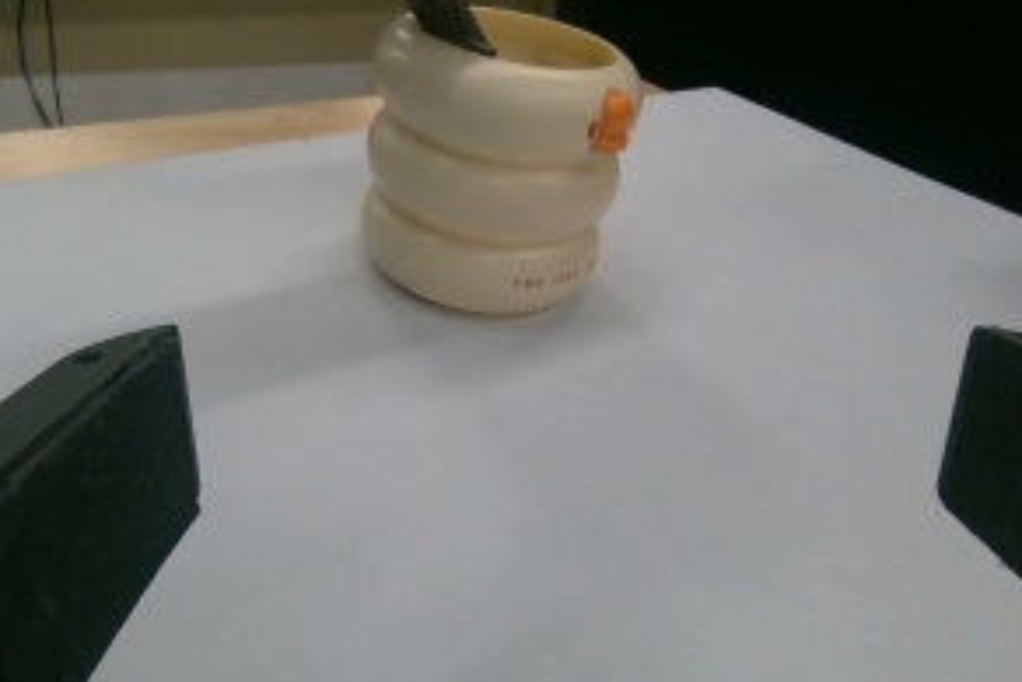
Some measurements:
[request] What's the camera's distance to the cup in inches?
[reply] 10.2 in
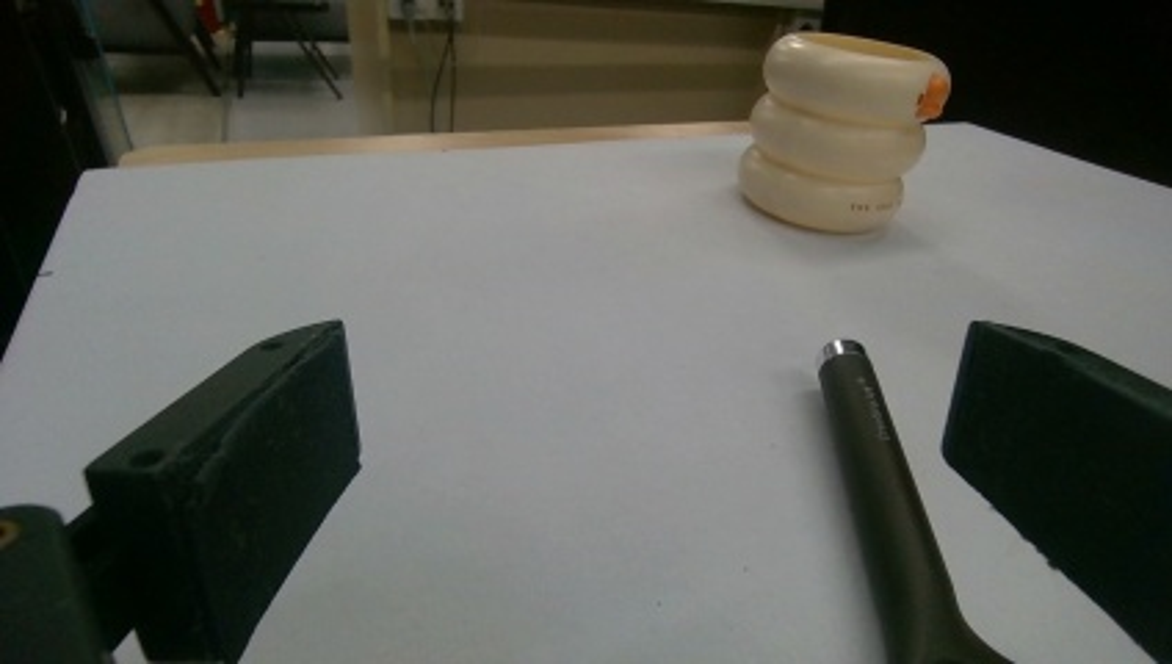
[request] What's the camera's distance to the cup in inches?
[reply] 12.6 in
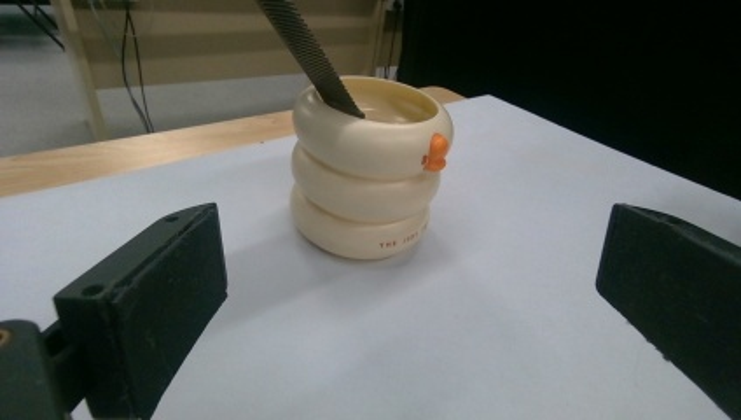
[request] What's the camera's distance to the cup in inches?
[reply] 8.3 in
